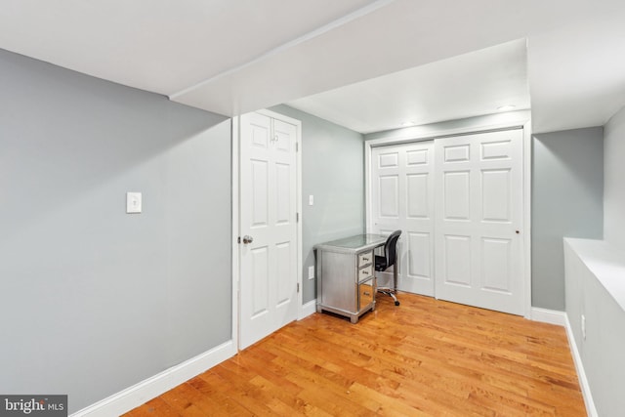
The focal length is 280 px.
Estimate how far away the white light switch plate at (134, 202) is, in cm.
177.6
